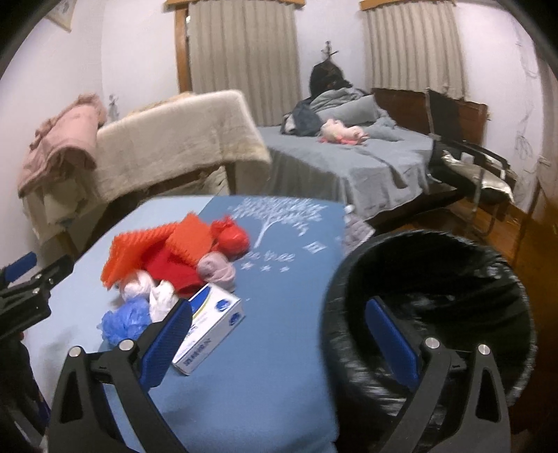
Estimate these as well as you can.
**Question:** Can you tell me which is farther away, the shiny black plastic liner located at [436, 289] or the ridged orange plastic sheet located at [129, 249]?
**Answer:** the shiny black plastic liner

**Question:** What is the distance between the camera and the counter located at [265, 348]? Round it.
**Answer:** approx. 21 cm

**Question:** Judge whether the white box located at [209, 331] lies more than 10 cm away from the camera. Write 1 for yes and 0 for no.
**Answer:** 1

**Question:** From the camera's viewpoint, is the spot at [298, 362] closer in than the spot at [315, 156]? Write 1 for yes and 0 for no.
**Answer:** 1

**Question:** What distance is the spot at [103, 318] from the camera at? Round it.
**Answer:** approx. 18 cm

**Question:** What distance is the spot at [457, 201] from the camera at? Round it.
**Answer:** approx. 149 cm

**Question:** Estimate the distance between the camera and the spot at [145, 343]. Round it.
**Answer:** approx. 7 cm

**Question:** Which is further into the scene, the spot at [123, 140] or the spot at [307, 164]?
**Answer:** the spot at [307, 164]

